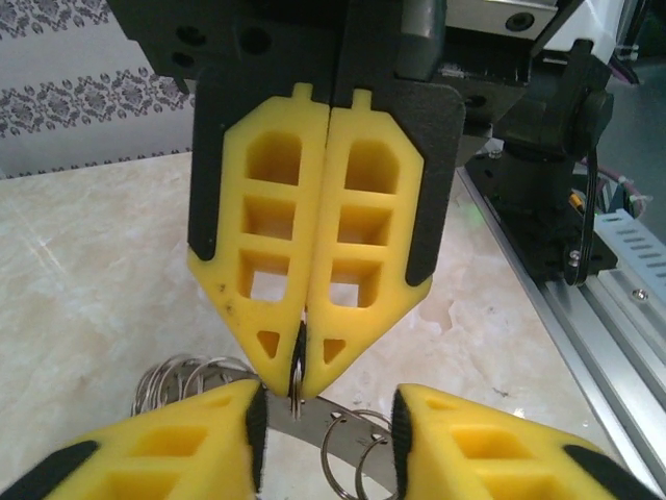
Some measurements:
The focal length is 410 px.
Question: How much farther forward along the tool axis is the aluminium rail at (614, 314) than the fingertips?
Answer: 183 mm

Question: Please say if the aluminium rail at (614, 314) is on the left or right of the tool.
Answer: right

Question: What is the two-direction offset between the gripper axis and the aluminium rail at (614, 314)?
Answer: right 212 mm, down 100 mm

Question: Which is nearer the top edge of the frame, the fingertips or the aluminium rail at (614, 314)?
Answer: the aluminium rail at (614, 314)

